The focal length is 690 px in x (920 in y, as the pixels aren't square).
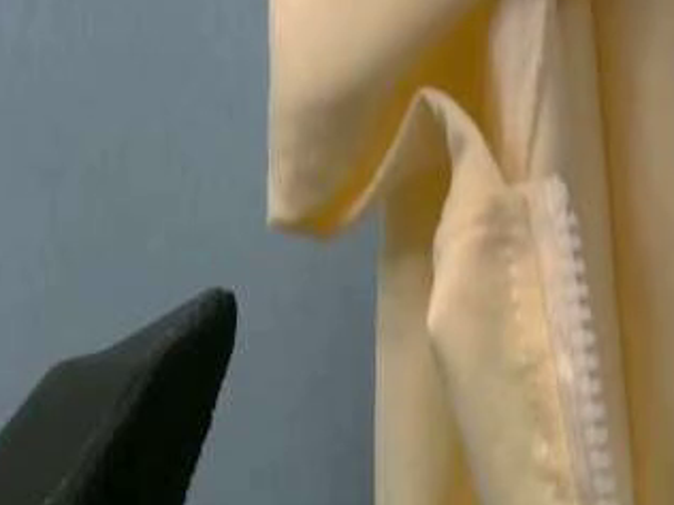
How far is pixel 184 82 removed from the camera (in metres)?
0.447

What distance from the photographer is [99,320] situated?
0.475 m

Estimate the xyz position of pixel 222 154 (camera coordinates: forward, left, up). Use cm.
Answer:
(45.7, 6.9, 4.5)

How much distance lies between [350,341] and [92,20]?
21.6 centimetres

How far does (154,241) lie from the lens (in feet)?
1.532

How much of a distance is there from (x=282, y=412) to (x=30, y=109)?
208 millimetres

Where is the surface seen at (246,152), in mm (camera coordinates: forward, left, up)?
(458, 55, 47)

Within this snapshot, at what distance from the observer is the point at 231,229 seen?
0.468 m

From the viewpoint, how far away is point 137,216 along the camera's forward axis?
0.463 metres

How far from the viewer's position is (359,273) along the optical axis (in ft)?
1.571

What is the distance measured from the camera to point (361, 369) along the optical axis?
1.608ft

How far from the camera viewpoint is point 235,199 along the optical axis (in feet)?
1.523

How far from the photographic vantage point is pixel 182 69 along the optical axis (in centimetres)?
44.5

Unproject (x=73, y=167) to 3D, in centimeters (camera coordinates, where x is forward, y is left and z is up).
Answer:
(45.4, 15.6, 3.7)
